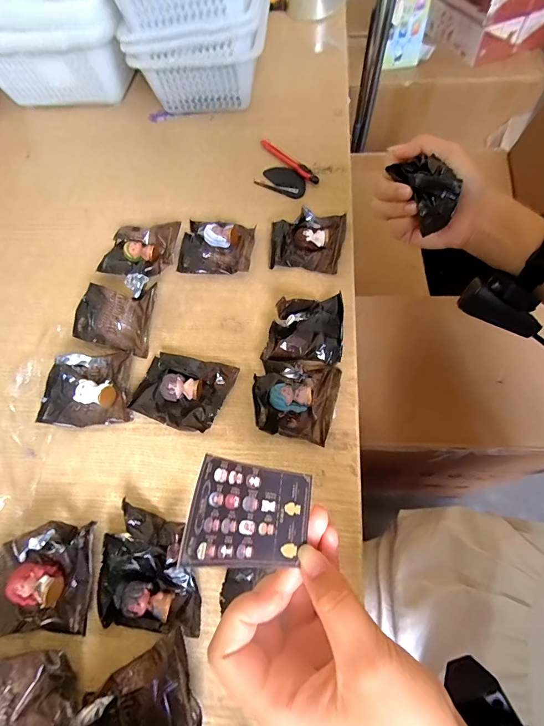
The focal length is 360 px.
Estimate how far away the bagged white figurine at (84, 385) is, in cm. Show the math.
Edge pixels: (36, 418), (133, 418)
Physical size ≈ 9.8 cm
Apparent size = 133 − 36 = 97 px
Depth = focal length × physical size ÷ apparent size = 360 × 9.8 ÷ 97 = 36.4 cm
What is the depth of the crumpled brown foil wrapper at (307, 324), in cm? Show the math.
Edge pixels: (269, 328), (343, 328)
Physical size ≈ 7.8 cm
Apparent size = 343 − 269 = 74 px
Depth = focal length × physical size ÷ apparent size = 360 × 7.8 ÷ 74 = 37.9 cm
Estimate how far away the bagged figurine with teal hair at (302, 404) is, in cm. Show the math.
Edge pixels: (251, 391), (339, 391)
Physical size ≈ 8.5 cm
Apparent size = 339 − 251 = 88 px
Depth = focal length × physical size ÷ apparent size = 360 × 8.5 ÷ 88 = 34.8 cm
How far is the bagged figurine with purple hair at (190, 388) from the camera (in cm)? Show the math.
Edge pixels: (146, 372), (222, 405)
Physical size ≈ 8.3 cm
Apparent size = √((222 − 146)² + (405 − 372)²) = 83 px
Depth = focal length × physical size ÷ apparent size = 360 × 8.3 ÷ 83 = 36.0 cm
